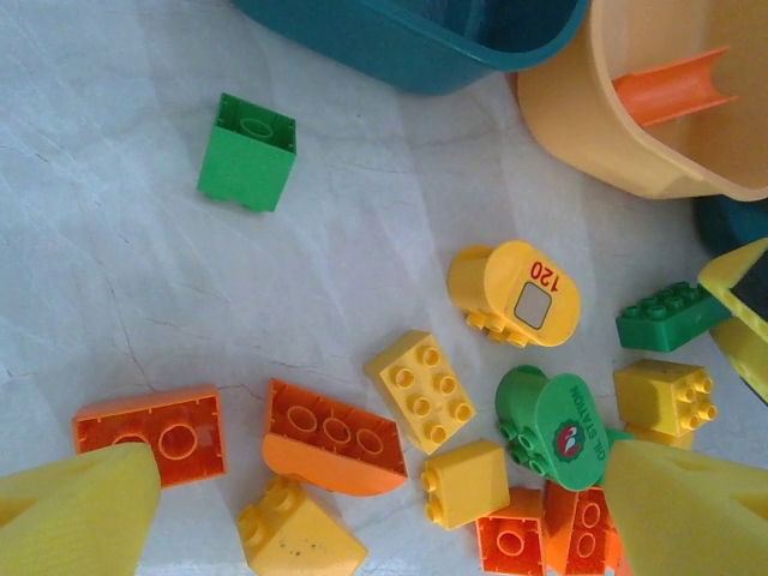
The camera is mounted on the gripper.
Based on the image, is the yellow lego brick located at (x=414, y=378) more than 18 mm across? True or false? true
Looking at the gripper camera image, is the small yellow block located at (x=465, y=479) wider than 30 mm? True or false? true
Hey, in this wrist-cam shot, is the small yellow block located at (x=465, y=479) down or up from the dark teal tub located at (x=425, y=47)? down
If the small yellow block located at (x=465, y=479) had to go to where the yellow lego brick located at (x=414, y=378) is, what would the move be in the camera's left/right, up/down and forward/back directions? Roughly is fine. 26 mm left, 53 mm up, 20 mm back
